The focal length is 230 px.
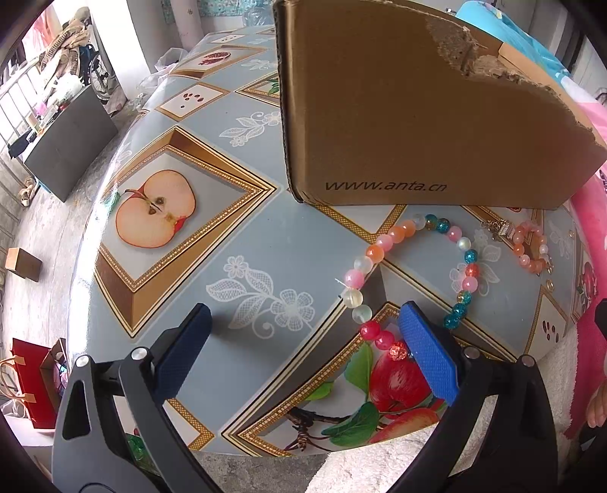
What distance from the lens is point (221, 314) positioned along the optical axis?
0.372 feet

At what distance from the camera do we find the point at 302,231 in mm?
135

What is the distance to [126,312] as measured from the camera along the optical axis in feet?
0.35

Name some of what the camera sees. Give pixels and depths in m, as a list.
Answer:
- table (235,236): 0.133 m

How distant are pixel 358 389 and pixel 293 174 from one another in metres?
0.12

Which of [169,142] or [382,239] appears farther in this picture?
[169,142]

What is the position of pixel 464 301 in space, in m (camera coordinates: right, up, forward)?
(0.092, -0.035, 0.109)

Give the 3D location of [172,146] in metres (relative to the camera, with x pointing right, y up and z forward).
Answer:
(-0.115, 0.082, 0.166)

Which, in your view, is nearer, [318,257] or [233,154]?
[318,257]

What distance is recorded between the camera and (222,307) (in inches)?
4.54

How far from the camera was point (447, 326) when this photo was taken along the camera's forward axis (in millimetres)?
106

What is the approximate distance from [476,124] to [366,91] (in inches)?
2.22

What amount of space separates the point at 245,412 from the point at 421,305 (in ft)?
0.36

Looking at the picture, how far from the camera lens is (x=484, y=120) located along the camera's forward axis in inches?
2.79

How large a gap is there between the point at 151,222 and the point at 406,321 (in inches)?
6.59

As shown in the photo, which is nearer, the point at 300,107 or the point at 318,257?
the point at 300,107

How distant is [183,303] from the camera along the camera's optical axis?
0.12 m

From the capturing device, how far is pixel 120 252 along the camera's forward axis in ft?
0.41
